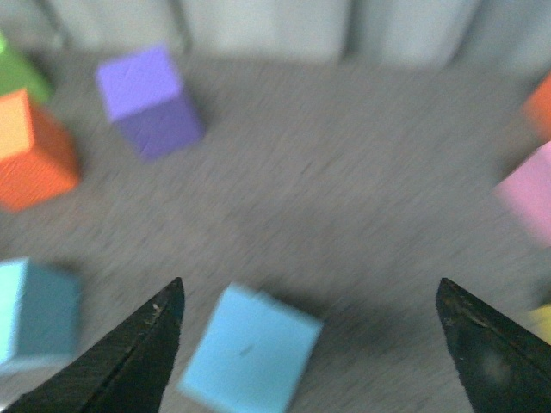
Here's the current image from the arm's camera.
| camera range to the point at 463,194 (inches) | 12.3 |
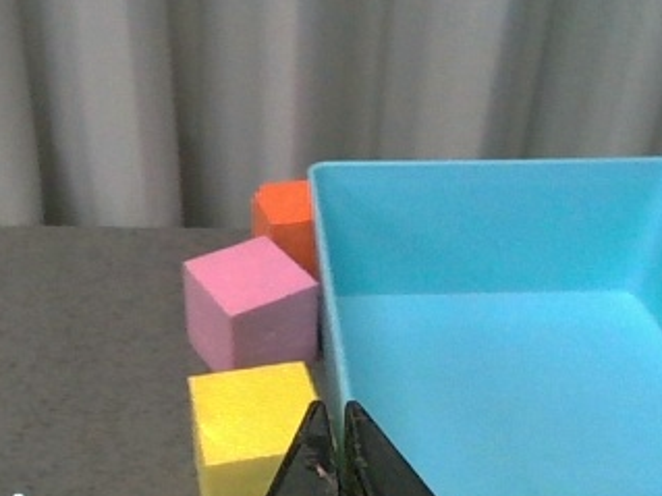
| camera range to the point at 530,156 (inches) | 27.5 |
